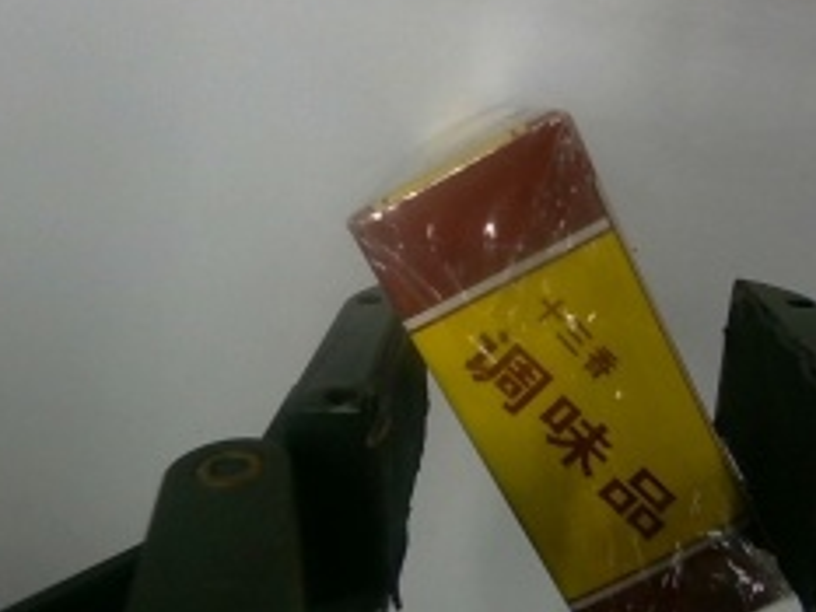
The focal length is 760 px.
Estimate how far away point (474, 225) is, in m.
0.077
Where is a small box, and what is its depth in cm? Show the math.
Location: (555, 379)
Edges: (474, 446), (675, 346)
Span in pixels = √((675 − 474)² + (446 − 346)²) = 225 px
Real span ≈ 2.9 cm
Distance = focal length × real span ÷ span in pixels = 760 × 2.9 ÷ 225 = 9.8 cm
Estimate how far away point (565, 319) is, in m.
0.098
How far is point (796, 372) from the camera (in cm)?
8.3
